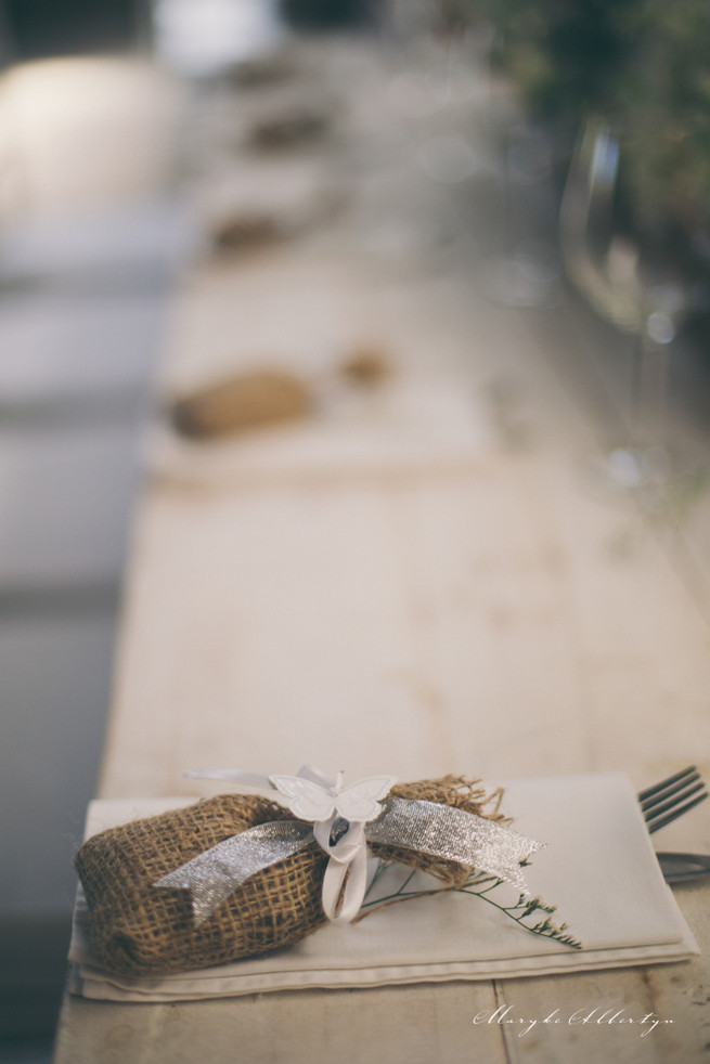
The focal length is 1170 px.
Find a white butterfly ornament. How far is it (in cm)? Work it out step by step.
Location: (334, 798)
Opposite edges: (276, 789), (383, 798)
Size in the image = √((383 − 276)² + (798 − 789)²) = 107 px
Physical size ≈ 4.1 cm
Depth = focal length × physical size / size in the image = 1170 × 4.1 / 107 = 44.8 cm
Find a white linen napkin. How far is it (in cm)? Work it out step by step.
Location: (455, 921)
Opposite edges: (74, 973), (659, 878)
Size in the image = √((659 − 74)² + (973 − 878)²) = 593 px
Physical size ≈ 22.9 cm
Depth = focal length × physical size / size in the image = 1170 × 22.9 / 593 = 45.2 cm
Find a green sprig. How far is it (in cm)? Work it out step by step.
Location: (485, 893)
Opposite edges: (372, 882), (580, 943)
Size in the image = √((580 − 372)² + (943 − 882)²) = 217 px
Physical size ≈ 8.4 cm
Depth = focal length × physical size / size in the image = 1170 × 8.4 / 217 = 45.3 cm
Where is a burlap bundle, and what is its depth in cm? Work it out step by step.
Location: (250, 909)
Opposite edges: (91, 916), (501, 818)
Size in the image = √((501 − 91)² + (916 − 818)²) = 422 px
Physical size ≈ 15.7 cm
Depth = focal length × physical size / size in the image = 1170 × 15.7 / 422 = 43.5 cm
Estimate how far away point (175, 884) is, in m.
0.43
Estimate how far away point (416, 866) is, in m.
0.45
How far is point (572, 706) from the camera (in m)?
0.58
